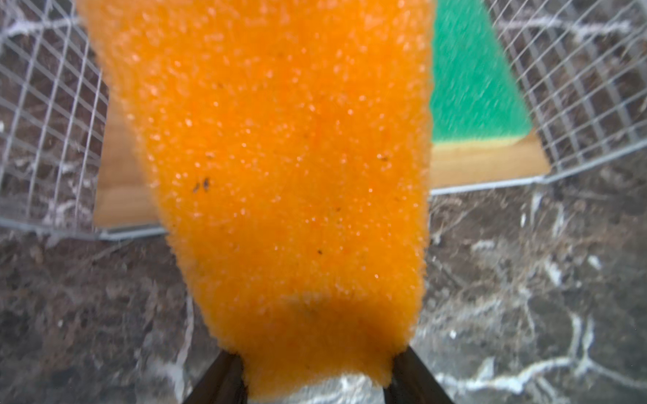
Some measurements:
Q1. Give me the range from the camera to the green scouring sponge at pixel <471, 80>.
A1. Looks like 162 mm.

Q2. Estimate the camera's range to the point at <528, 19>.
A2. Maybe 227 mm.

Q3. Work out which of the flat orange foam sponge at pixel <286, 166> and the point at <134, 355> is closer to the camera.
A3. Looks like the flat orange foam sponge at pixel <286, 166>.

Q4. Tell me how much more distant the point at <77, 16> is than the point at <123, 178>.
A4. Approximately 46 mm.

